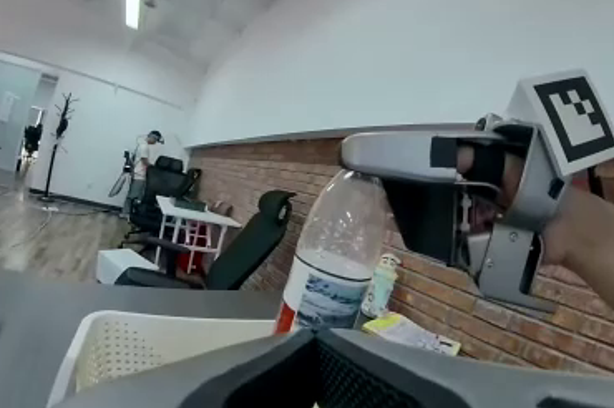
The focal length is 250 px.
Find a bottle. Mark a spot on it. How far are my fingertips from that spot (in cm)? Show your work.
Where the fingertips would meet: pixel (324, 322), depth ≈ 11.0 cm
Bottle: pixel (332, 257), depth ≈ 17.1 cm
Forward = object depth − fingertip depth = 17.1 − 11.0 = 6.1 cm
Right of the fingertips ≈ 0.9 cm
Down from the fingertips ≈ -1.8 cm
Total distance = √(forward² + right² + down²) = √(6.1² + 0.9² + (-1.8)²) = 6.4 cm
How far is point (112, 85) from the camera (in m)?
3.452
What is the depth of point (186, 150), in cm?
432.5
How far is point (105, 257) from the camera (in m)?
1.647
